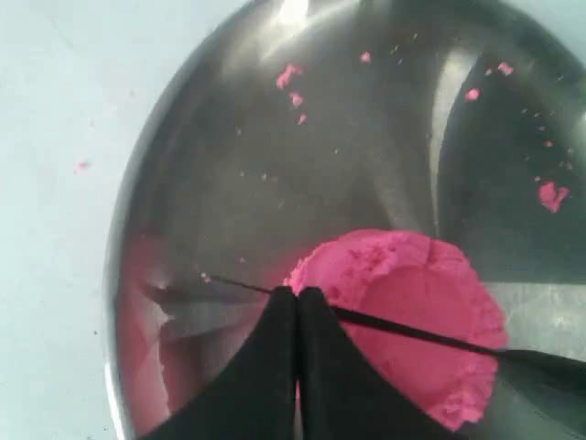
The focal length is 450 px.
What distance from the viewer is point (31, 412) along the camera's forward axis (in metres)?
0.137

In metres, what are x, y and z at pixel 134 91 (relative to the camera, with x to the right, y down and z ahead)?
(-0.057, -0.039, 0.164)

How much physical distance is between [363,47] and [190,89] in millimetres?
80

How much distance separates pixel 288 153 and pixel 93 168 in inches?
2.81

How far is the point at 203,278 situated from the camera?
15.9 centimetres

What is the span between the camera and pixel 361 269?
144 mm

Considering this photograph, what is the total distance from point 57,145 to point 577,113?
0.244 metres

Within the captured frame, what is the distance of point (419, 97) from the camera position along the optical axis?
209mm

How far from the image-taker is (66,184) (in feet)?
0.495

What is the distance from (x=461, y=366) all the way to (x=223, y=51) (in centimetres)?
13.8

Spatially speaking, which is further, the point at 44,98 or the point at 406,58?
the point at 406,58

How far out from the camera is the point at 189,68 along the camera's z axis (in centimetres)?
16.8

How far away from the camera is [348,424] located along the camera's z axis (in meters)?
0.062

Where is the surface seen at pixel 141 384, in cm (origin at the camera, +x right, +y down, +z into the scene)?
(-4.7, 5.8, 14.4)

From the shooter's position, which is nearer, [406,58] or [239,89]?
[239,89]

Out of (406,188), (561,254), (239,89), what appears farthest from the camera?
(561,254)

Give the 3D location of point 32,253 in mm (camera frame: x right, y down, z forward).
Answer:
(-82, 17, 144)

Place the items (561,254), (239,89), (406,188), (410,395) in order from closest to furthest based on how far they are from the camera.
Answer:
1. (410,395)
2. (239,89)
3. (406,188)
4. (561,254)

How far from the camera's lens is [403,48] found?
20.7cm

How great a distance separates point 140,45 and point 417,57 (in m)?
0.122

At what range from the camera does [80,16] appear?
0.162 meters

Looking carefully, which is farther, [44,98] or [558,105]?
[558,105]

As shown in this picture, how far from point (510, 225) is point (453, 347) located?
0.314 feet
